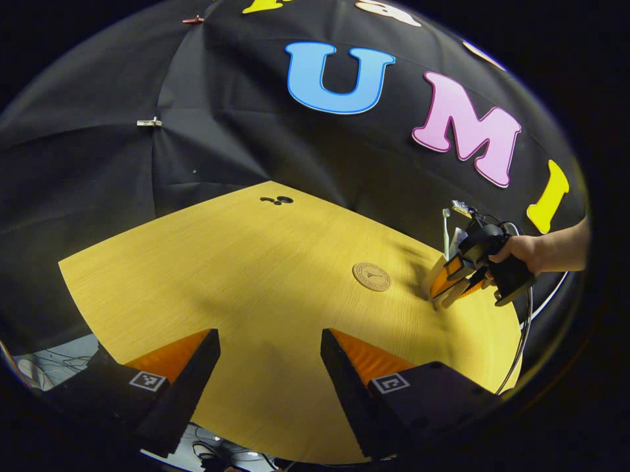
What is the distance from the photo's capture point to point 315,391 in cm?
18.1

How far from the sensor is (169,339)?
17.7cm

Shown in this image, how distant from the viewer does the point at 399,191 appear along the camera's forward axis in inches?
25.00

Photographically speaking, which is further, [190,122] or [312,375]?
[190,122]

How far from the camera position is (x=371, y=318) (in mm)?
318

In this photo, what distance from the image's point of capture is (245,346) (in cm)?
21.3

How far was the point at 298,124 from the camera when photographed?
1.983 ft

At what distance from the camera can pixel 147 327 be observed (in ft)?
0.577

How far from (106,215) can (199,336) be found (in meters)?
0.728

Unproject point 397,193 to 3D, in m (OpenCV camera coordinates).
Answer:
(0.275, -0.155, 0.643)

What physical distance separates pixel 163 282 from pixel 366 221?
62.7cm

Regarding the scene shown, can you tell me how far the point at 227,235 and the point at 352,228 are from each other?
14.31 inches

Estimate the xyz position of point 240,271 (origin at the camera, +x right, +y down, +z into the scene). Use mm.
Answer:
(-124, 67, 331)

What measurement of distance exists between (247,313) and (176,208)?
64.8cm

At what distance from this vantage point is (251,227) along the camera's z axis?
1.527 feet

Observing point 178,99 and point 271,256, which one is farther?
point 178,99

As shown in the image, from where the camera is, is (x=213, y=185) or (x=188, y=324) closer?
(x=188, y=324)

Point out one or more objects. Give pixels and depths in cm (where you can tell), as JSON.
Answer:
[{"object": "cable", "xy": [526, 328]}, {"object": "coaster", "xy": [371, 276], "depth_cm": 42.6}, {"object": "tilted cup", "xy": [436, 267], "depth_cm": 41.3}, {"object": "yellow wooden table", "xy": [247, 275], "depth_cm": 32.7}]
